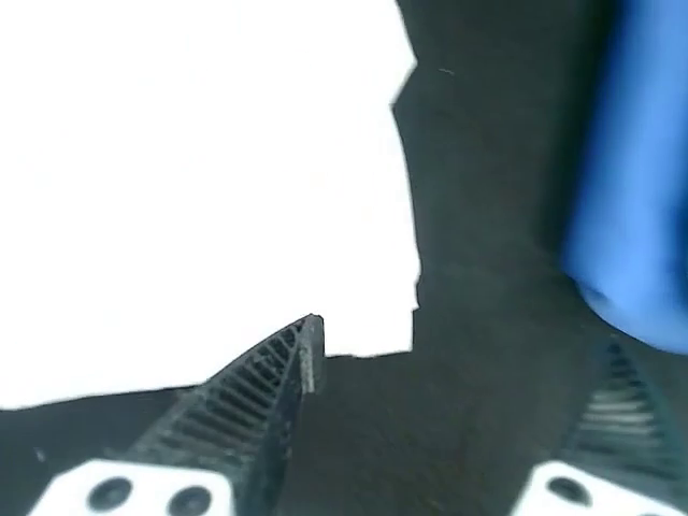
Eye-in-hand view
The blue shirt located at column 645, row 183 vs the white shirt located at column 194, row 183: is the first one nearer the camera?
Yes.
The spot at pixel column 356, row 180 vs the spot at pixel column 382, row 495: is the first one nearer the camera?
Yes.
The spot at pixel column 88, row 341 vs the spot at pixel column 608, row 237: is the first one nearer the camera?
No.
The spot at pixel column 343, row 87 vs the spot at pixel column 328, row 378: is the first one nearer the camera?
Yes.
Would you say the spot at pixel column 563, row 383 sits under 10 cm away from the camera?
No.
The spot at pixel column 563, row 383 and the blue shirt located at column 645, row 183: distance?
It's about 8.4 cm.
